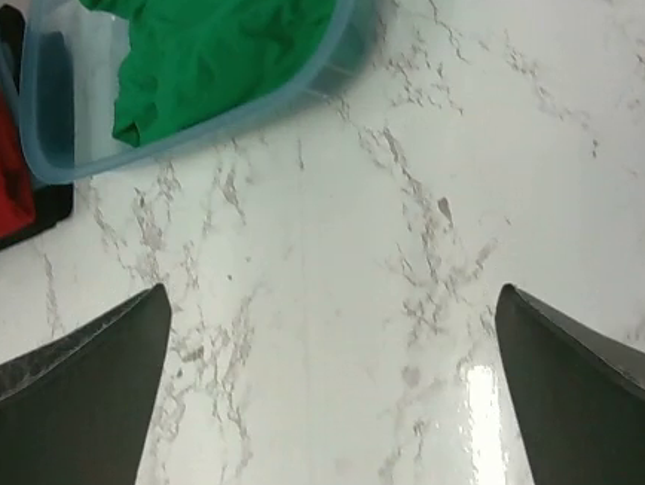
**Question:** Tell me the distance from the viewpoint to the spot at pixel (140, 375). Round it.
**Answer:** 0.13 m

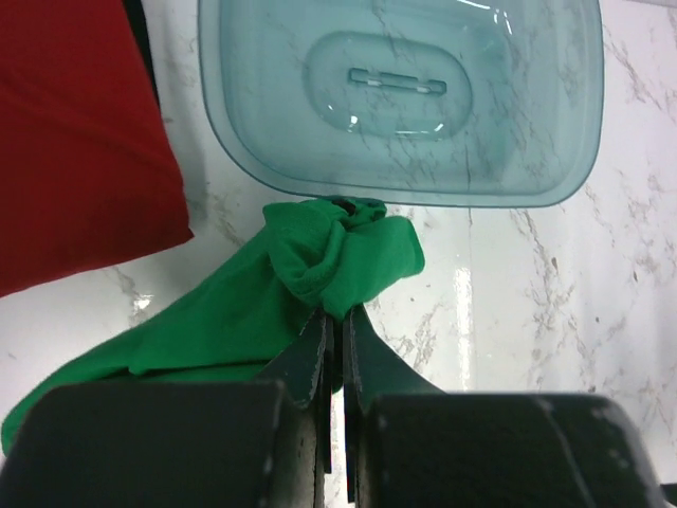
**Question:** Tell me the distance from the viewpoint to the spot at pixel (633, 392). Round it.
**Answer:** 0.51 m

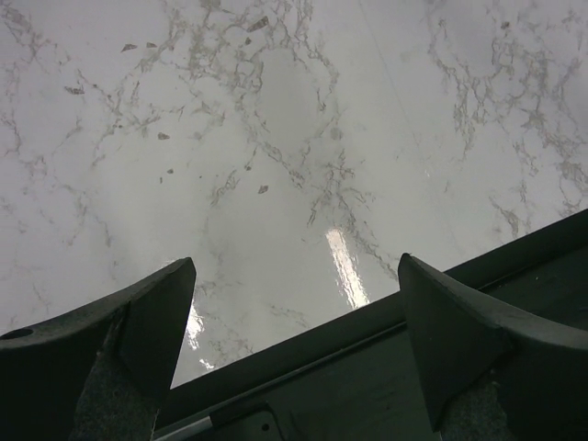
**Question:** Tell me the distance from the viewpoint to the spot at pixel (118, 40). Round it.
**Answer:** 0.33 m

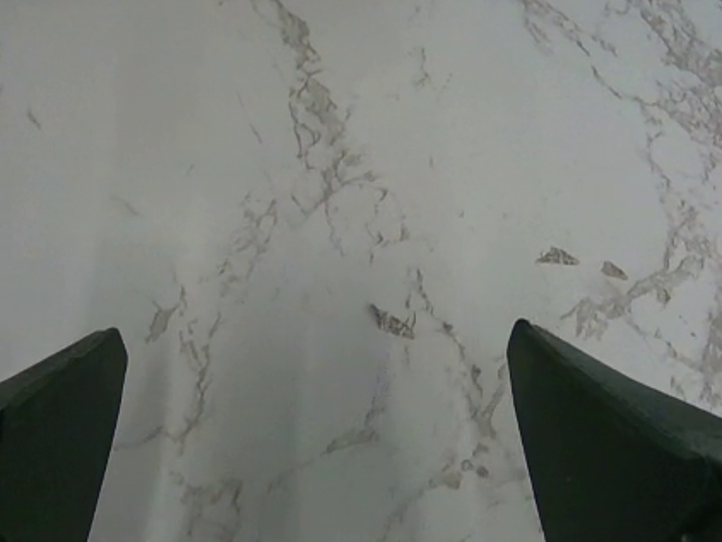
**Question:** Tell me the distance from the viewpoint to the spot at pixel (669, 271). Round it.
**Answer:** 0.24 m

